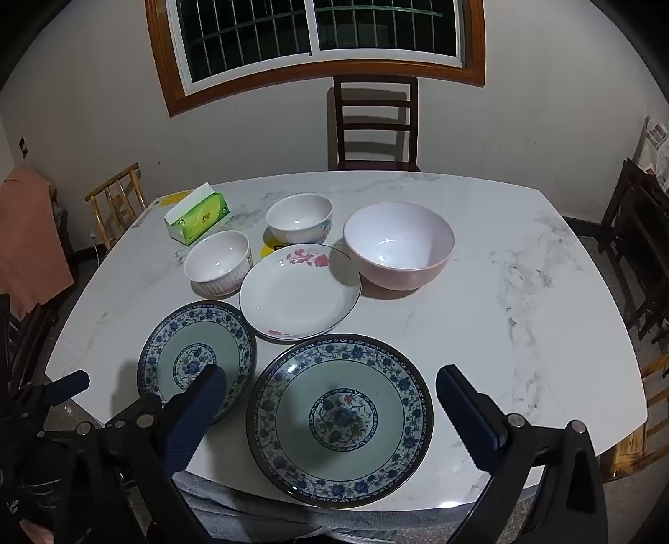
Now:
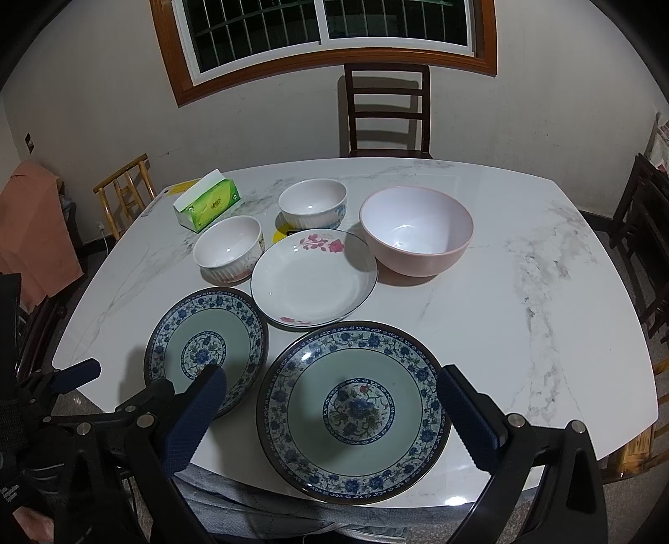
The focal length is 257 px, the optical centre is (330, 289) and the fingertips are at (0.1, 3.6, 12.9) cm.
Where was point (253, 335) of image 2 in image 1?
[242, 347]
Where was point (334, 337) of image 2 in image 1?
[319, 349]
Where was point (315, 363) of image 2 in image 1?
[301, 374]
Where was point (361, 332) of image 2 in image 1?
[345, 344]
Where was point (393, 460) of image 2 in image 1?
[377, 465]
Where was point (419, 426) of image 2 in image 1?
[401, 433]
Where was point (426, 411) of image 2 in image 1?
[408, 419]
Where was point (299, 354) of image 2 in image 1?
[286, 366]
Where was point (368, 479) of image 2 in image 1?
[353, 483]
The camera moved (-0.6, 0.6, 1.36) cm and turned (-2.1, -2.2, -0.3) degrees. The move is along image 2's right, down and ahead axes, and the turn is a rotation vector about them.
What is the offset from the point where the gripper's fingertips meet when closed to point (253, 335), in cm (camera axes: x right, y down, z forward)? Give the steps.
Same point in image 1: (242, 347)
Lens distortion: small
Corrected for the turn = (242, 347) rotated by (2.1, 2.2, 0.3) degrees = (253, 336)
Disparity in y = 336 − 335 = 1 px, too small to triangulate
Estimated depth ≈ 30.6 cm
Right of the camera ≈ -9.6 cm
Down from the camera ≈ 5.7 cm
From the fingertips = (right, down, depth) − fingertips = (-9.6, 5.7, 30.6) − (0.1, 3.6, 12.9) = (-9.7, 2.1, 17.7) cm
Between the fingers? no
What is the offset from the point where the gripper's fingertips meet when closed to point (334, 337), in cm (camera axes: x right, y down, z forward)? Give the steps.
Same point in image 1: (319, 349)
Lens distortion: small
Corrected for the turn = (319, 349) rotated by (2.1, 2.2, 0.3) degrees = (329, 339)
Disparity in x = 329 − 334 = -5 px, too small to triangulate
Estimated depth ≈ 28.7 cm
Right of the camera = (x − centre x) × depth ÷ focal length = (334 − 330) × 28.7 ÷ 257 = 0.4 cm
Down from the camera = (y − centre y) × depth ÷ focal length = (337 − 289) × 28.7 ÷ 257 = 5.4 cm
From the fingertips = (right, down, depth) − fingertips = (0.4, 5.4, 28.7) − (0.1, 3.6, 12.9) = (0.3, 1.8, 15.8) cm
Between the fingers? no
